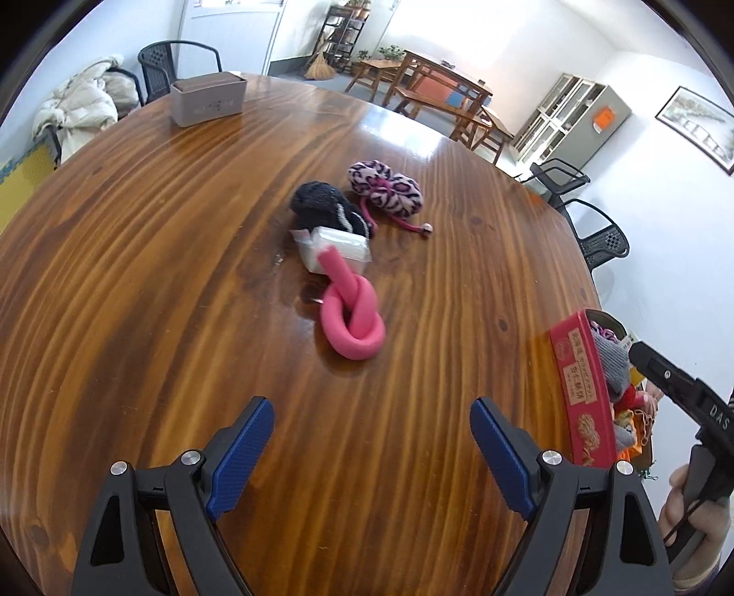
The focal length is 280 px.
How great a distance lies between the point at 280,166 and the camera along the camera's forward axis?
28.0cm

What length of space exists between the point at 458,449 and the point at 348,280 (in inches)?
6.13

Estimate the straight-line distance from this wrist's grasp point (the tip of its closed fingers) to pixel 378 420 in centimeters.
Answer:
7.0

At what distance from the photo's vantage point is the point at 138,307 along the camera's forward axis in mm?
158

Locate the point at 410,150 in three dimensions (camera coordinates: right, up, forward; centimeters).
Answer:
(6.6, 29.1, 41.3)

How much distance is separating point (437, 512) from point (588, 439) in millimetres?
202

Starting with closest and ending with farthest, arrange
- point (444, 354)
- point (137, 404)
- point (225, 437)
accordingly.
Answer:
point (225, 437), point (137, 404), point (444, 354)

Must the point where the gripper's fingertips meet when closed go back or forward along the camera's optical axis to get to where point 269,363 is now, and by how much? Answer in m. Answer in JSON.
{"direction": "forward", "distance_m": 0.051}

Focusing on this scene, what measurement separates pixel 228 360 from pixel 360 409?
9.7cm

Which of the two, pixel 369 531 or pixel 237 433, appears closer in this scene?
pixel 237 433

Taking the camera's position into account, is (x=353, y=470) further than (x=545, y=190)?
No

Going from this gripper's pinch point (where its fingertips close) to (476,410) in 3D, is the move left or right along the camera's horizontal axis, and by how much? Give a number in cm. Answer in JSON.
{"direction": "right", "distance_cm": 4.4}

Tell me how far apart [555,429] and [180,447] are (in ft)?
1.128

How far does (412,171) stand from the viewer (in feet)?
1.225

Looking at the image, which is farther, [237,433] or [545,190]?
[545,190]

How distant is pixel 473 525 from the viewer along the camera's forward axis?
17.2 cm

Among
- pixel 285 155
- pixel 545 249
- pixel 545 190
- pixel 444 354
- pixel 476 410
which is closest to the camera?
pixel 476 410

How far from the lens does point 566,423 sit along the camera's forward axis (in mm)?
258

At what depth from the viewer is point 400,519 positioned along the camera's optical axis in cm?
16.0

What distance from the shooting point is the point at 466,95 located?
2.097m

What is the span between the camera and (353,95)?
89.81 inches

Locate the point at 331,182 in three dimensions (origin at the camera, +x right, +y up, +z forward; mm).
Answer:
(-46, 160, 294)

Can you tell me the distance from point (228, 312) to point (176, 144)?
0.273 m

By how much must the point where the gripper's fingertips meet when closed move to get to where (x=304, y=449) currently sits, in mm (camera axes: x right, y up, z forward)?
(-42, -47, 33)

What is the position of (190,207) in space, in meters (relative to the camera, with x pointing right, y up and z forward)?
(-0.172, 0.109, 0.212)

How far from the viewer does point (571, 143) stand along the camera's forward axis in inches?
78.20
